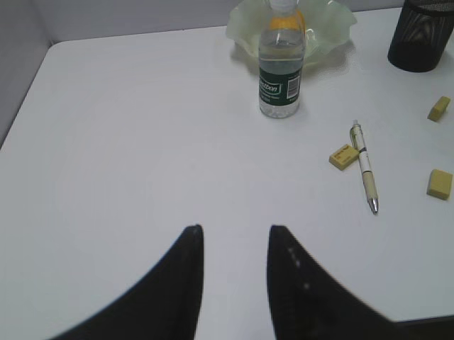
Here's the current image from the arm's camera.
Scanning the image from left to right, would you reach the eraser at (347,154) after or before the gripper?
After
Rotate this image 180 degrees: would the bottle at (282,42) then appear lower than the eraser at (347,154)?
Yes
After a vertical cut through the gripper's center, which piece, right or left, should I keep to hold on to the bottle at (282,42)?
Right
